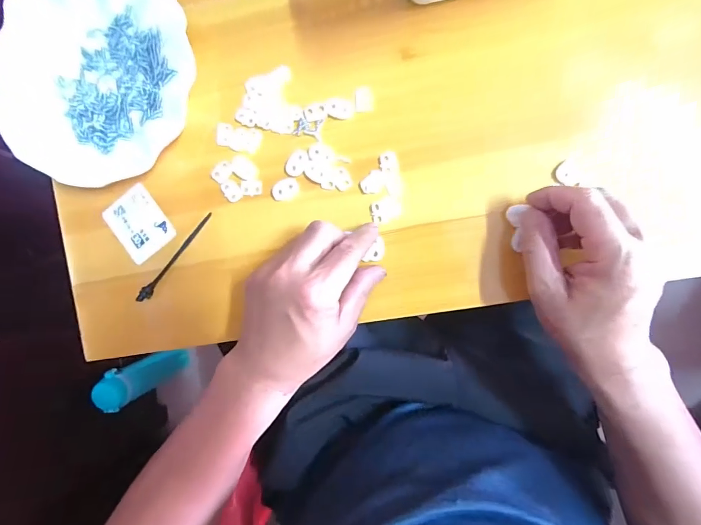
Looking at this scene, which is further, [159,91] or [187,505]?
[159,91]

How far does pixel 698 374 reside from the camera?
0.81 m

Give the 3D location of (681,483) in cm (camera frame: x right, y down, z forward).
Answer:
(22.0, 14.7, 25.7)

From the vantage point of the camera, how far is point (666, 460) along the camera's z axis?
258 mm

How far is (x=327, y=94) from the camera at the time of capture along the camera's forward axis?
0.33 metres

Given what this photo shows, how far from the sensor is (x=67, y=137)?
0.35m

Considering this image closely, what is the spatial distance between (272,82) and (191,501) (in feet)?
1.12

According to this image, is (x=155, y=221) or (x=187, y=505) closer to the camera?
(x=187, y=505)

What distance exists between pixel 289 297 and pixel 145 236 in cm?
18.1

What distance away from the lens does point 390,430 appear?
0.35 metres

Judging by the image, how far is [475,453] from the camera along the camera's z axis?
325 millimetres

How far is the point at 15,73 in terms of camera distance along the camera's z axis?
0.34 metres

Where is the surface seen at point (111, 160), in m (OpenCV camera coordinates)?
(-0.210, -0.090, 0.339)

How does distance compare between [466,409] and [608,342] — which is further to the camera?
[466,409]

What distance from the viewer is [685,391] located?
83.1 cm

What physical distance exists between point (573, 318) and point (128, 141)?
38.5cm

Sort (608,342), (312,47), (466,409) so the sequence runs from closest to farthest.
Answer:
(608,342), (312,47), (466,409)

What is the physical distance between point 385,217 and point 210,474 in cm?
24.3

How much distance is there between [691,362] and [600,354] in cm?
79.0

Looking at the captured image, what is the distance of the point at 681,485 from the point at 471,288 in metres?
0.19

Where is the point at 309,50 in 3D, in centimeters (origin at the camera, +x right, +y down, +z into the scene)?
(-3.4, -18.0, 32.8)

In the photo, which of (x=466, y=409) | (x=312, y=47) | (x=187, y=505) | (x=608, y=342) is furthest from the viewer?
(x=466, y=409)

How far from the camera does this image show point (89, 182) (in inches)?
12.98
